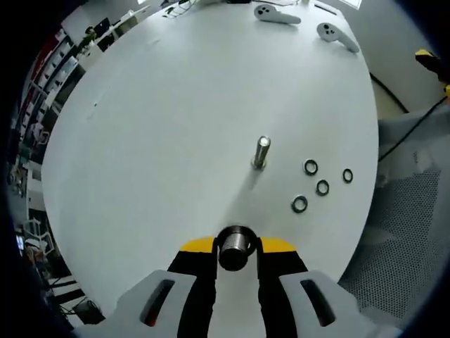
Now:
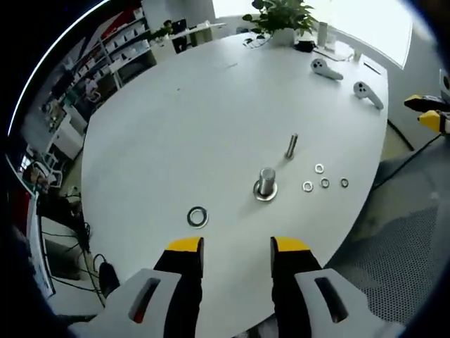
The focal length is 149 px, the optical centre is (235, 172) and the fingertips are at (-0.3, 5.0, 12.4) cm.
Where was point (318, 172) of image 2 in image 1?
[311, 171]
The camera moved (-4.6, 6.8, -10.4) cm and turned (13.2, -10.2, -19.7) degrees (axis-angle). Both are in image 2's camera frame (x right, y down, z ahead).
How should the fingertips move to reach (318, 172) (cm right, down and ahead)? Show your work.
In image 1: (311, 171)
Lens distortion: large, but it has little effect on this depth
With the camera's turn undone = (311, 171) rotated by (-13.2, 10.2, 19.7) degrees = (341, 243)
Shift in y = 243 - 172 = 71 px
Pixels from centre = 243 - 172 = 71 px
Depth = (focal length * move down - pixels from centre * move ahead) / shift = (149 * 6.8 - 71 * (-10.4)) / 71 = (1013.2 - (-738.4)) / 71 = 1751.6 / 71 = 24.7 cm
Right of the camera ≈ 15.6 cm
Down from the camera ≈ 0.0 cm
From the fingertips = (right, down, depth) - fingertips = (15.6, 0.0, 24.7) - (-0.3, 5.0, 12.4) = (15.9, -5.0, 12.3) cm
If I closed now, would that point be between the fingertips? no
